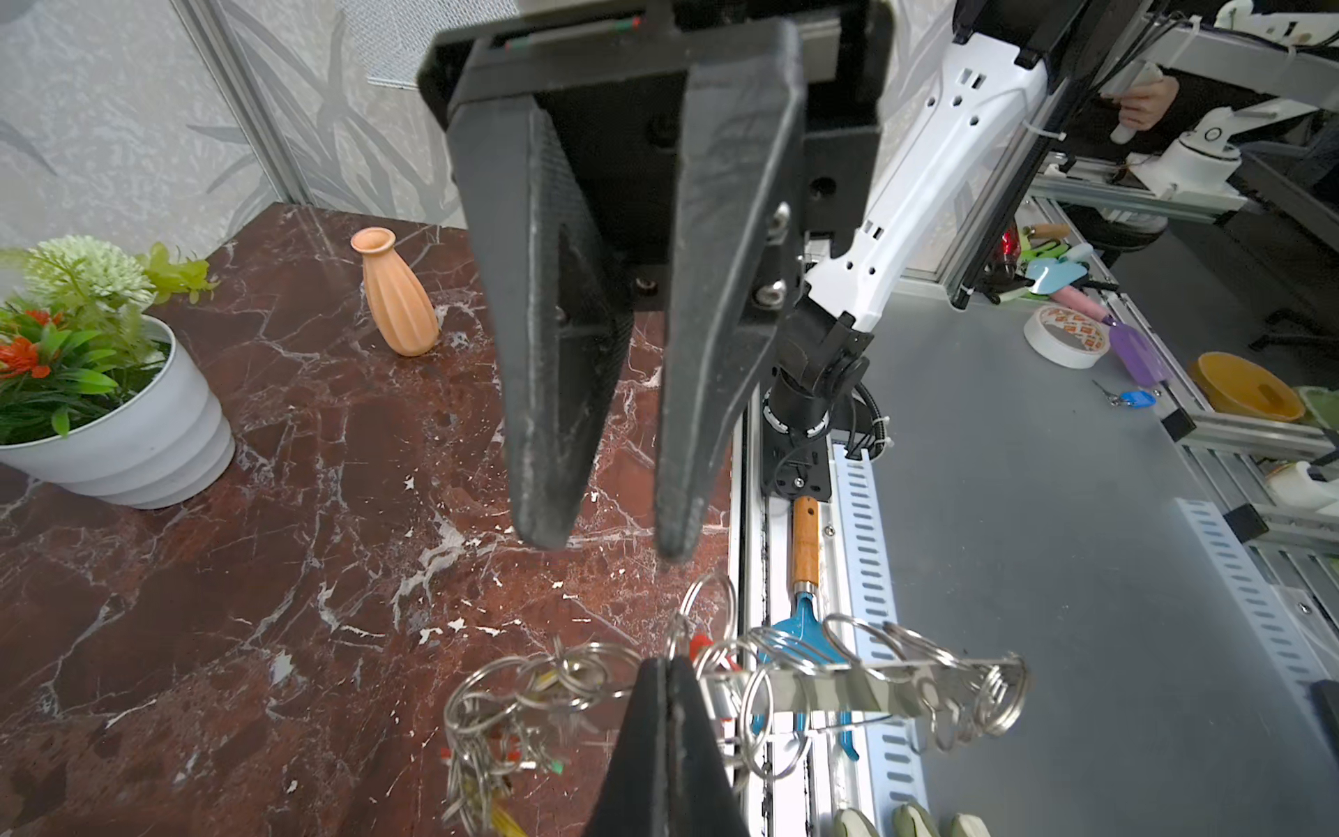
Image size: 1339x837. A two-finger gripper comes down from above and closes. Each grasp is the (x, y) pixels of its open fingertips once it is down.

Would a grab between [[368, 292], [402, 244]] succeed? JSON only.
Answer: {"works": true}

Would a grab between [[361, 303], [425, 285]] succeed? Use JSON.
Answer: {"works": false, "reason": "misses"}

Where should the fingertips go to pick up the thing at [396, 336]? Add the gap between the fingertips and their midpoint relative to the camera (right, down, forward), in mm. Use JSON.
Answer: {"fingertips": [[355, 280], [416, 262]], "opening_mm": 58, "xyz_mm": [-284, -138, 477]}

